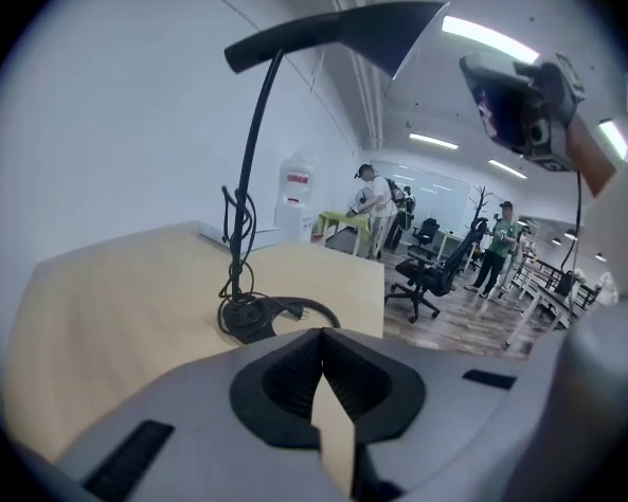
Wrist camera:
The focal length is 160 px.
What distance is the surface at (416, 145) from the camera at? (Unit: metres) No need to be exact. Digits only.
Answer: 3.6
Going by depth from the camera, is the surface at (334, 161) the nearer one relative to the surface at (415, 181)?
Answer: yes
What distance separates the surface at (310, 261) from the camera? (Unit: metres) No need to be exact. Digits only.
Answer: 0.6
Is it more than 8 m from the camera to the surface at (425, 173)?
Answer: no
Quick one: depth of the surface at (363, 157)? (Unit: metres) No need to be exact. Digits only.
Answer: 4.3
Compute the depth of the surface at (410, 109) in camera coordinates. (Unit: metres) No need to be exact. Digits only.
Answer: 2.7
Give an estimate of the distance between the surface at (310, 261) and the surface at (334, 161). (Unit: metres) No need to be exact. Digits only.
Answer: 2.5
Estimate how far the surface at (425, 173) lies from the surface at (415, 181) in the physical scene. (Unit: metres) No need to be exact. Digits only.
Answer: 0.4
